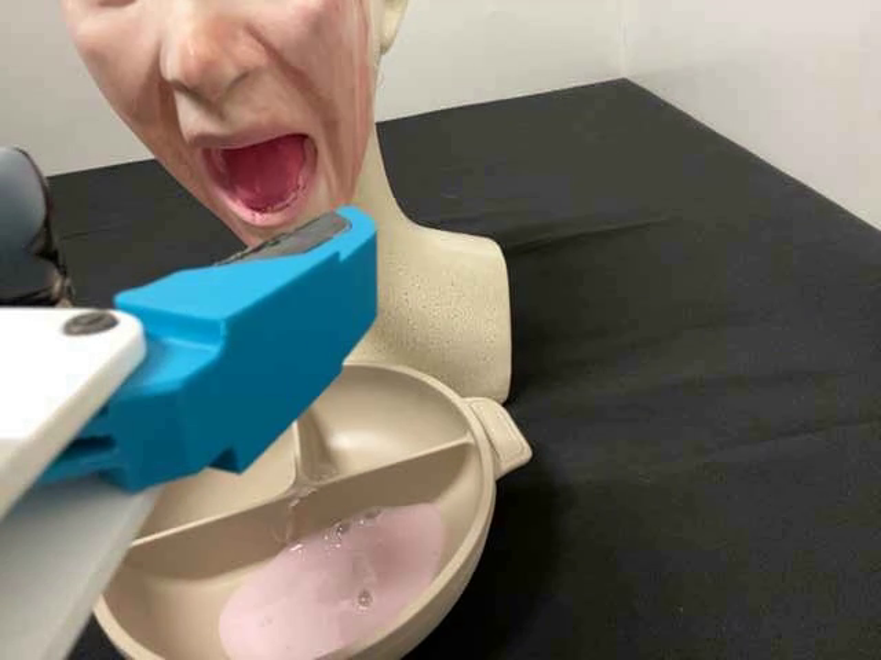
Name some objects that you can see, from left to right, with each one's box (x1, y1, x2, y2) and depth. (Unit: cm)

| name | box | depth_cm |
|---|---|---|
| mannequin head | [62, 0, 407, 245] | 22.3 |
| beige divided bowl | [96, 364, 531, 660] | 32.5 |
| pink liquid | [219, 505, 445, 660] | 26.3 |

